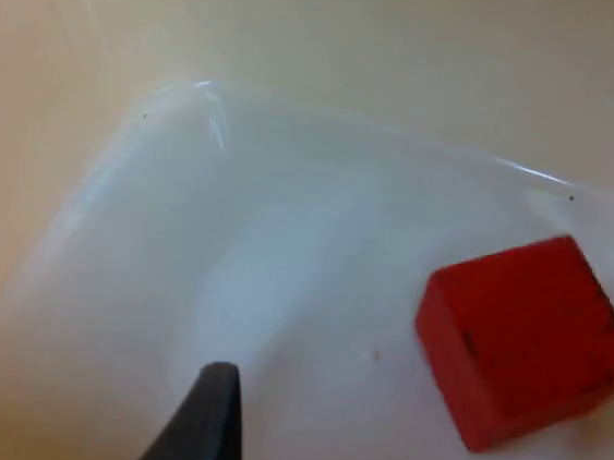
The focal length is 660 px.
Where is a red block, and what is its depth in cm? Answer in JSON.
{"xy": [517, 336], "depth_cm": 19.8}
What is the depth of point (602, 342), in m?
0.194
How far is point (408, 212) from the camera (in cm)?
28.8
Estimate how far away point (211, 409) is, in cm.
9.5
